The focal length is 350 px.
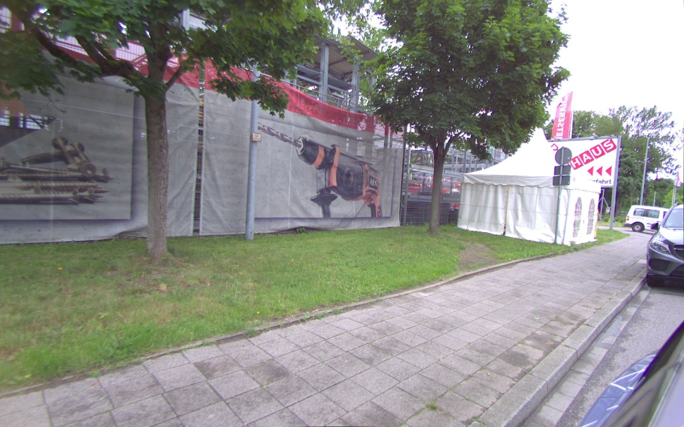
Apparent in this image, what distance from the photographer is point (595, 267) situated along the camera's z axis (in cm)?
848

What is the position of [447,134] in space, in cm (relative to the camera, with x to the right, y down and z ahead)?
(375, -246, 1203)

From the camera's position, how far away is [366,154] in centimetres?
1218

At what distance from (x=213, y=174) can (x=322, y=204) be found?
11.7 feet

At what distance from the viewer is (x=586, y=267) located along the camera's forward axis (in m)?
8.38

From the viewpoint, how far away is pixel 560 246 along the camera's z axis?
36.5 feet

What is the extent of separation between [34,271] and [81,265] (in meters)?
0.58

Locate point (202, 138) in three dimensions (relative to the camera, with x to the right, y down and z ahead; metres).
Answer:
(-3.14, -1.60, 8.26)

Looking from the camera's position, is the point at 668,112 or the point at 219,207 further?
the point at 668,112

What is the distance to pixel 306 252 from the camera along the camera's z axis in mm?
7143

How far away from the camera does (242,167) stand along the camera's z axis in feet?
29.6

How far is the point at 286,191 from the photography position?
10.0 meters

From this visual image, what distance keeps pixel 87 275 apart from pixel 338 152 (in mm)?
7915

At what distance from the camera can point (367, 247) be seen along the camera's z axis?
330 inches

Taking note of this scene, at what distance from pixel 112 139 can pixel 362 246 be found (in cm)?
572

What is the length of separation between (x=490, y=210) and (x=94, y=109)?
13204mm

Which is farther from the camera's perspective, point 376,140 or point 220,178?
point 376,140

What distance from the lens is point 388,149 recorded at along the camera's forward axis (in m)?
12.9

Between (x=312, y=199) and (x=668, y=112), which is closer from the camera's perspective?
(x=312, y=199)

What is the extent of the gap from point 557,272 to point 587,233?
7828mm

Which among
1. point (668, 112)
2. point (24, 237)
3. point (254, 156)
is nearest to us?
point (24, 237)

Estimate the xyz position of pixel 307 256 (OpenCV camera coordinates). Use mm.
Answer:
(-576, 887, 6929)

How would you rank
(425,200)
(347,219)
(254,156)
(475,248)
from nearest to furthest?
(254,156) → (475,248) → (347,219) → (425,200)
